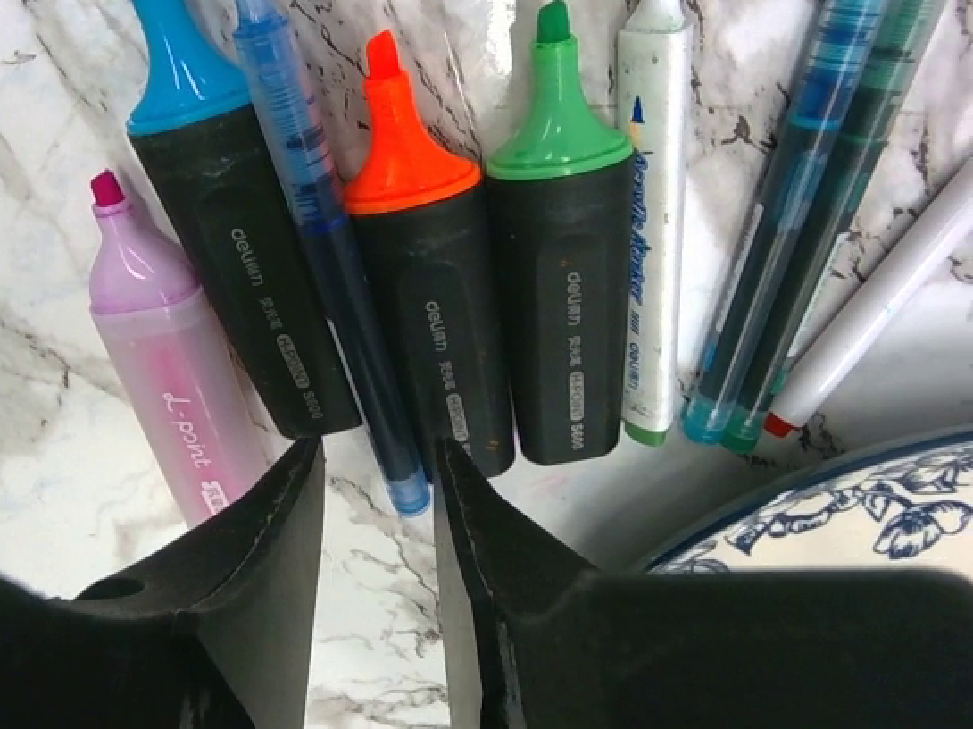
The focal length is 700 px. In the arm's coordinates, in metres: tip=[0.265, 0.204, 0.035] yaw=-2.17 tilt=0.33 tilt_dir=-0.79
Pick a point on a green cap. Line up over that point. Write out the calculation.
Green cap: at (563, 138)
Going straight down, the gripper lands at: (377, 442)
Gap right in the picture ≈ 0.034 m
Gap up in the picture ≈ 0.063 m
Picture right, in the arm's axes = (cos(yaw), sin(yaw)) = (cos(-2.17), sin(-2.17)) = (-0.564, -0.826)
Picture up, in the arm's axes = (-sin(yaw), cos(yaw)) = (0.826, -0.564)
Move = gap right · picture right + gap up · picture up = 0.034 · (-0.564, -0.826) + 0.063 · (0.826, -0.564) = (0.033, -0.064) m
New position = tip + move = (0.265, 0.204) + (0.033, -0.064) = (0.298, 0.140) m
Length of the move = √(0.033² + (-0.064)²) = 0.072 m
Lined up already (within 0.02 m)? 0.072 ≥ 0.02, so no
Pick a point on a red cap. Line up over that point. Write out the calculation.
Red cap: at (777, 427)
Going straight down, the gripper lands at: (377, 442)
Gap right in the picture ≈ 0.096 m
Gap up in the picture ≈ -0.008 m, ignoring height (the point only appears above the landing spot because of the viewpoint)
Picture right, in the arm's axes = (cos(yaw), sin(yaw)) = (cos(-2.17), sin(-2.17)) = (-0.564, -0.826)
Picture up, in the arm's axes = (-sin(yaw), cos(yaw)) = (0.826, -0.564)
Move = gap right · picture right + gap up · picture up = 0.096 · (-0.564, -0.826) + (-0.008) · (0.826, -0.564) = (-0.061, -0.075) m
New position = tip + move = (0.265, 0.204) + (-0.061, -0.075) = (0.204, 0.129) m
Length of the move = √((-0.061)² + (-0.075)²) = 0.097 m
Lined up already (within 0.02 m)? 0.097 ≥ 0.02, so no
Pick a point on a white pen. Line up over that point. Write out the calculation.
White pen: at (943, 224)
Going straight down, the gripper lands at: (377, 442)
Gap right in the picture ≈ 0.117 m
Gap up in the picture ≈ 0.043 m
Picture right, in the arm's axes = (cos(yaw), sin(yaw)) = (cos(-2.17), sin(-2.17)) = (-0.564, -0.826)
Picture up, in the arm's axes = (-sin(yaw), cos(yaw)) = (0.826, -0.564)
Move = gap right · picture right + gap up · picture up = 0.117 · (-0.564, -0.826) + 0.043 · (0.826, -0.564) = (-0.030, -0.121) m
New position = tip + move = (0.265, 0.204) + (-0.030, -0.121) = (0.235, 0.083) m
Length of the move = √((-0.030)² + (-0.121)²) = 0.125 m
Lined up already (within 0.02 m)? 0.125 ≥ 0.02, so no
